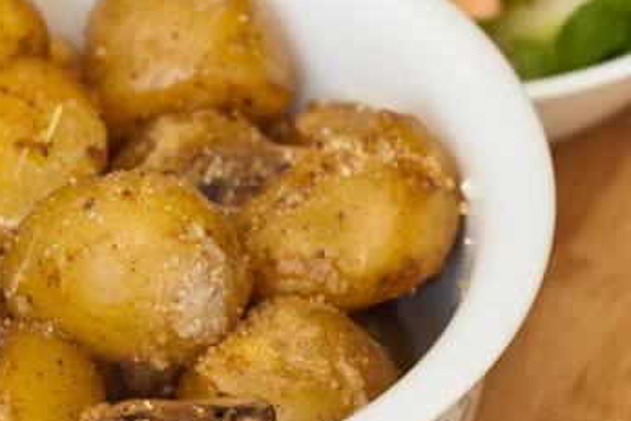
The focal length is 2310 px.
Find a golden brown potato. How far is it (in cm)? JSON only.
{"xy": [130, 268], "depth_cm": 41.9}
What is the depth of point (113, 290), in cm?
41.9
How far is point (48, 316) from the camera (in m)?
0.425
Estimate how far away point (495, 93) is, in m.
0.456
